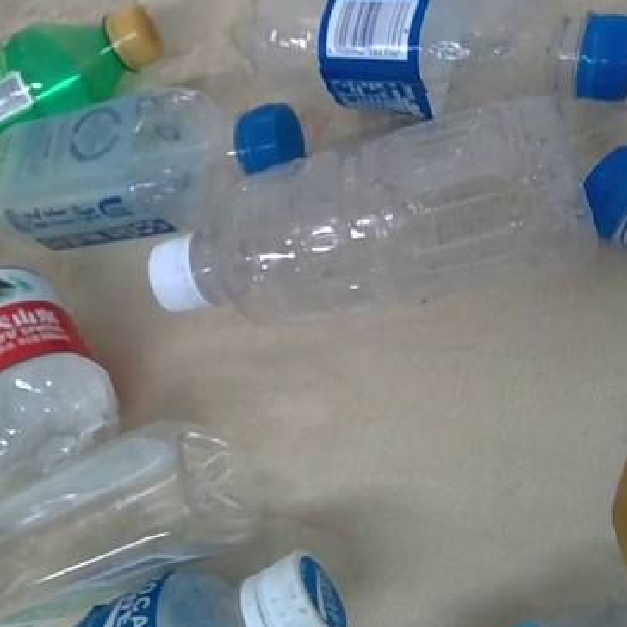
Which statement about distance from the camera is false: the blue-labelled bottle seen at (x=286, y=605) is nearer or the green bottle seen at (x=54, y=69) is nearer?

the green bottle is nearer

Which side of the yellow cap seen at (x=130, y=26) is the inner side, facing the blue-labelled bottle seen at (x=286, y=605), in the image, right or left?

right

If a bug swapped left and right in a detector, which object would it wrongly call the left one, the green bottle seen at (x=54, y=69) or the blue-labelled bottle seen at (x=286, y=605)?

the blue-labelled bottle

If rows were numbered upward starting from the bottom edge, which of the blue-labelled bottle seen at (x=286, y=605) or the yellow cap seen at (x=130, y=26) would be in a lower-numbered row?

the blue-labelled bottle

